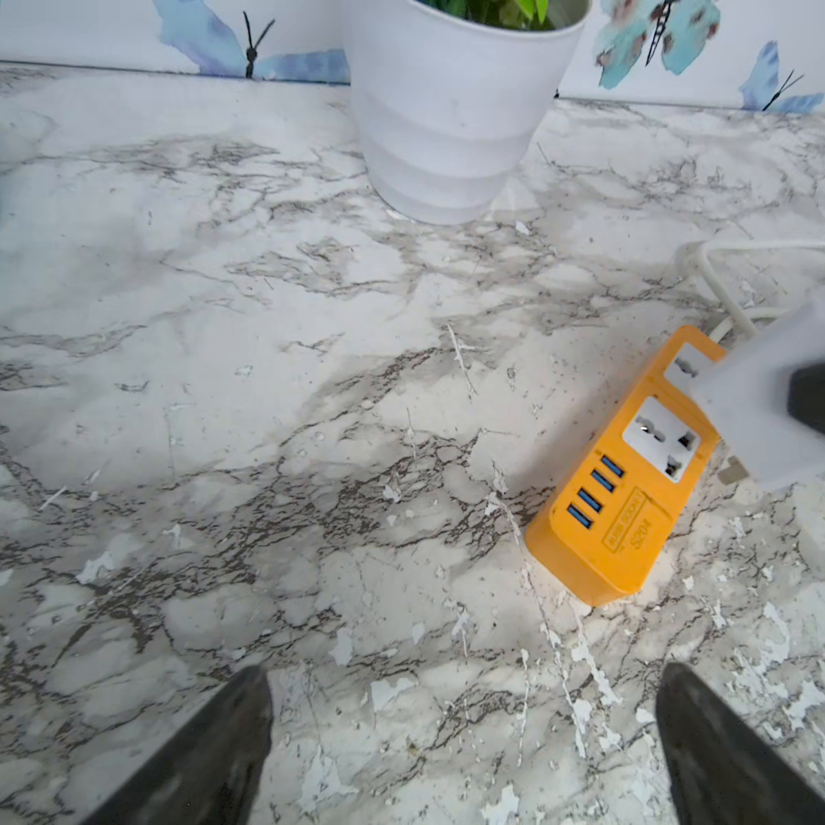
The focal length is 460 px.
Determine the vertical component, in the gripper camera image, of the white charger block at (741,388)'s offset from the gripper's pointing line. Use cm. Return JSON. Positive means down.
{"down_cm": -2.5}
The power strip at (599,531) within 8.9 centimetres of the fingers' ends? Return JSON.
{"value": false}
How far is it, along the gripper's heading, from the fingertips to the white charger block at (741,388)? Use cm. Return JSON.
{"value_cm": 8.6}
Tell me the sideways distance I'd have to cover to line up with the white charger block at (741,388). Use cm. Return JSON. Positive means right.
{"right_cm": 9.9}
